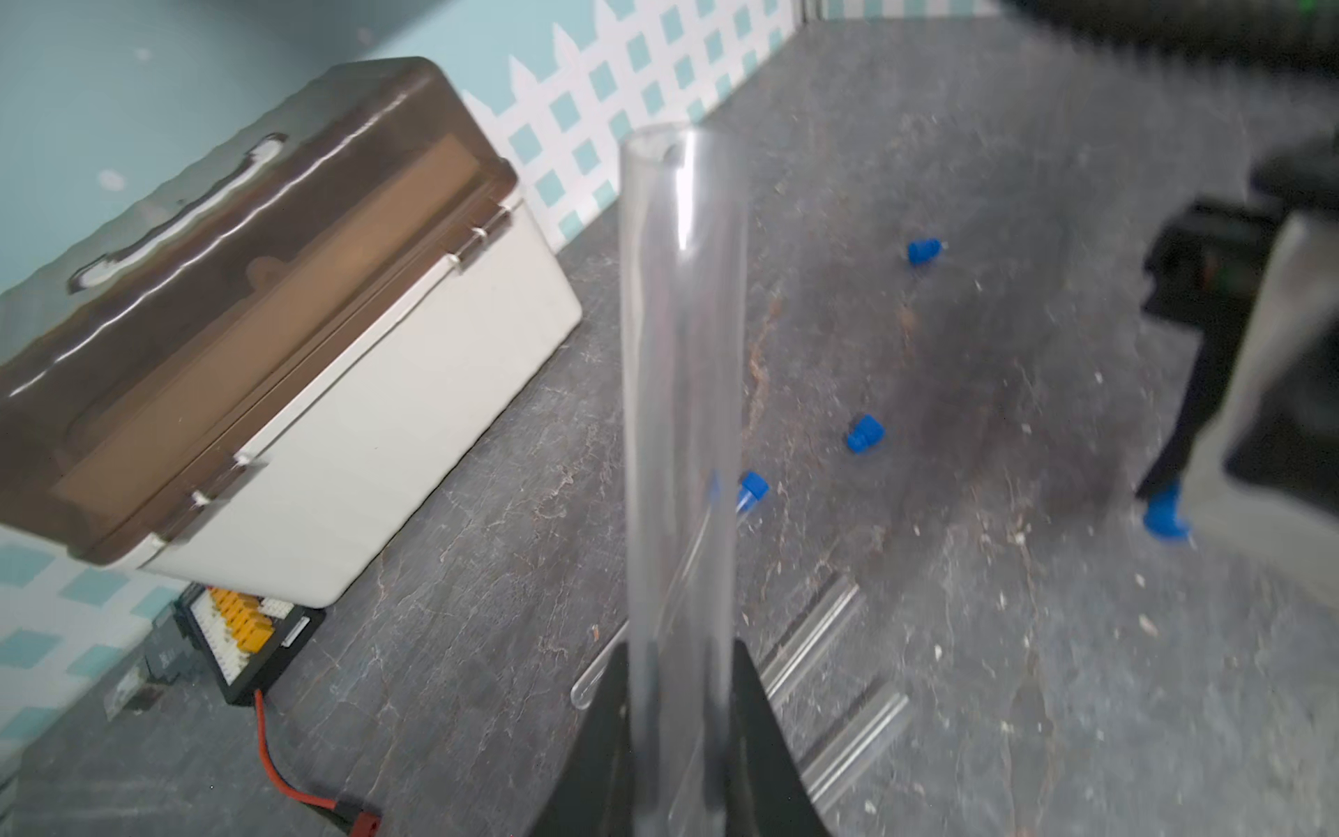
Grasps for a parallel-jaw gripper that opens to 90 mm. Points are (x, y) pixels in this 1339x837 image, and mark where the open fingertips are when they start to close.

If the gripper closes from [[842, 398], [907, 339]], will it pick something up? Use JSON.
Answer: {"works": false, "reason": "misses"}

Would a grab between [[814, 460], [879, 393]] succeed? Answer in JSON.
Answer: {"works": false, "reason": "slips"}

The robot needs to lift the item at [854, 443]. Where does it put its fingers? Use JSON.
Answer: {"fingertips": [[839, 412], [893, 468]]}

